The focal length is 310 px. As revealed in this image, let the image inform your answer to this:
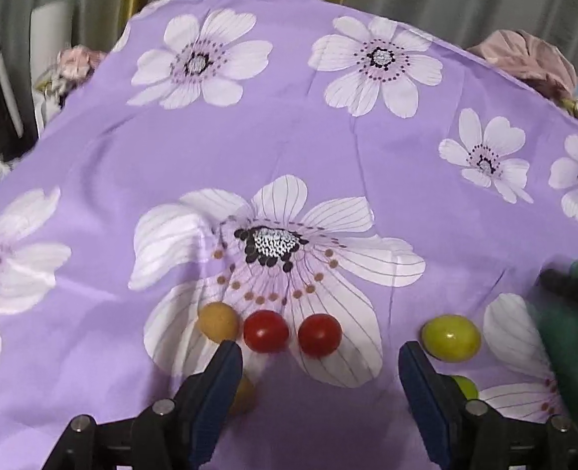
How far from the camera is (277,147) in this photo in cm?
38.5

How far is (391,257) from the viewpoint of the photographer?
0.225 metres

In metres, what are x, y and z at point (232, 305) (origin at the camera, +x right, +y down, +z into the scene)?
(-0.039, 0.047, 0.202)

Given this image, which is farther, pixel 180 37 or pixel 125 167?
pixel 180 37

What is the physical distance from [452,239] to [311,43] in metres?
0.414

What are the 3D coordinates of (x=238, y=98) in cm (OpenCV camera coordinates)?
(-8.9, -23.2, 47.9)

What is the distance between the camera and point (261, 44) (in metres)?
0.472

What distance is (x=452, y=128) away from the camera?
1.655 feet

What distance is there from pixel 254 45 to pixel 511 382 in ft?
1.943

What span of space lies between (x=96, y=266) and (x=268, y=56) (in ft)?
1.458

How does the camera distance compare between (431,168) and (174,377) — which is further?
(431,168)

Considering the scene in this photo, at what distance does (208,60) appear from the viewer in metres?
0.480

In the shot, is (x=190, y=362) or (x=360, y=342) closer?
(x=190, y=362)

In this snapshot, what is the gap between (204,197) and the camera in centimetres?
28.6

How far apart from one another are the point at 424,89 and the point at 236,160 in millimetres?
386

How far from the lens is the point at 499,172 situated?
0.524 m

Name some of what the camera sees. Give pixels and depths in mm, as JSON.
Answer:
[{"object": "purple cloth", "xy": [303, 152], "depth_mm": 384}]

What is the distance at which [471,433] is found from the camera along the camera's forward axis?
0.180ft
